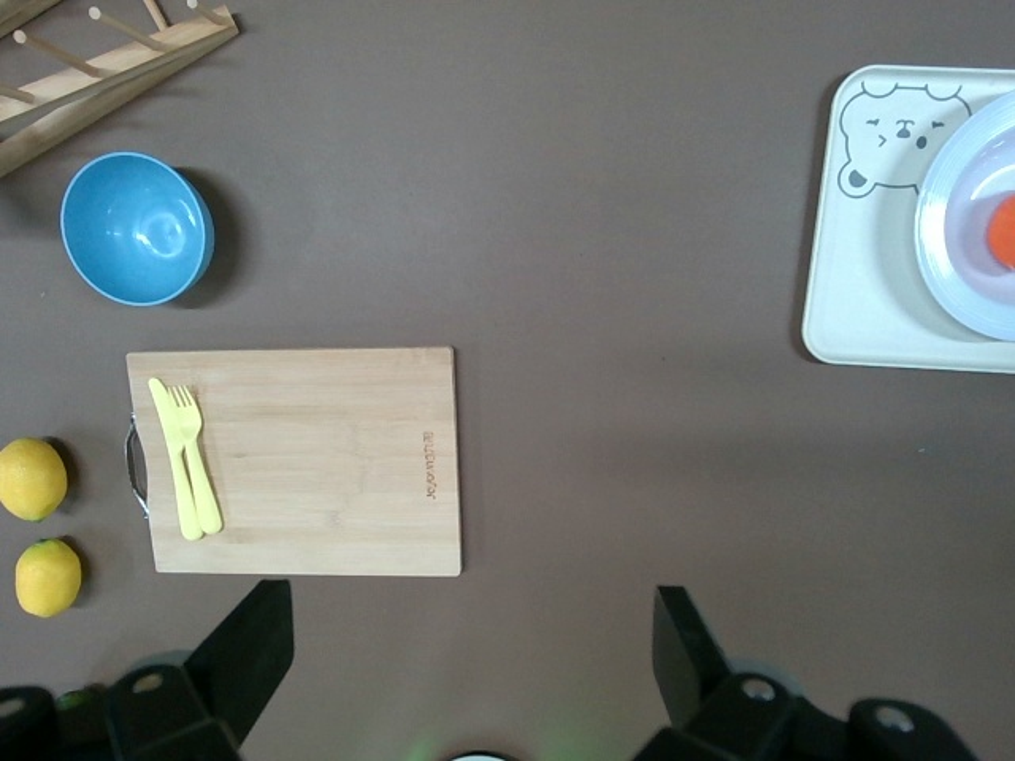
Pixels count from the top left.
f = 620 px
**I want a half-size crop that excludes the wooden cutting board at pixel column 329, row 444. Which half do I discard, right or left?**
left

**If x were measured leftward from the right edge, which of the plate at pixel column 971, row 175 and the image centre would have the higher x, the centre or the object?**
the centre

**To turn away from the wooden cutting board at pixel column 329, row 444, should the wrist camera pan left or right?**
right

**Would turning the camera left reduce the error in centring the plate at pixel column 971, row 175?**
no

